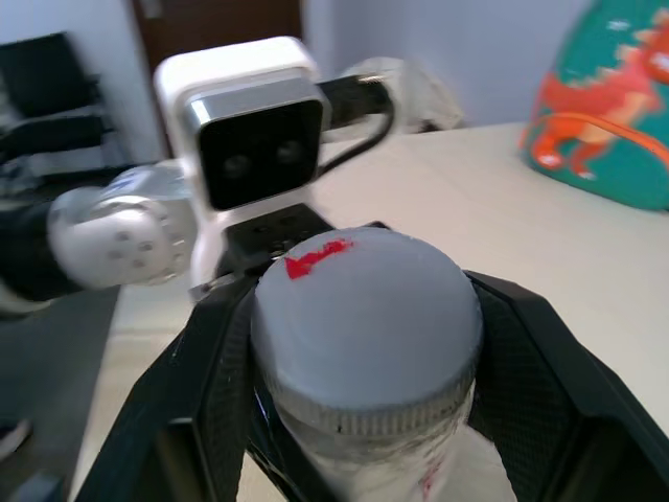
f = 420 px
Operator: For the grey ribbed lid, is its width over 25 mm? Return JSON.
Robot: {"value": true}
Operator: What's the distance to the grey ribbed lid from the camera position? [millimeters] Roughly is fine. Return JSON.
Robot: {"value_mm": 79}
